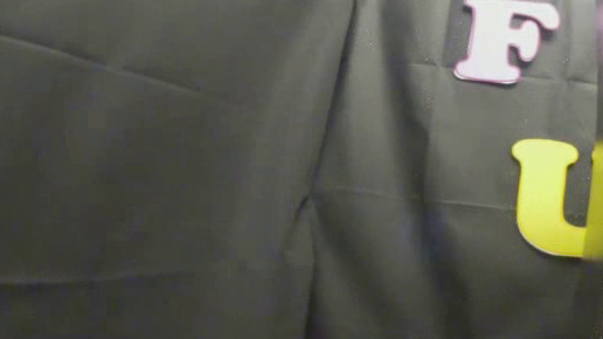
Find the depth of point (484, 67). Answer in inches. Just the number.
36.3
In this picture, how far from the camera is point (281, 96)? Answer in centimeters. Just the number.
90.8
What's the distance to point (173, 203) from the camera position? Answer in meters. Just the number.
0.701
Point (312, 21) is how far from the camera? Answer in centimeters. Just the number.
97.1
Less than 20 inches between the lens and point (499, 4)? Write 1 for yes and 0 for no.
0
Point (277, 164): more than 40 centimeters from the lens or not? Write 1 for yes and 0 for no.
1
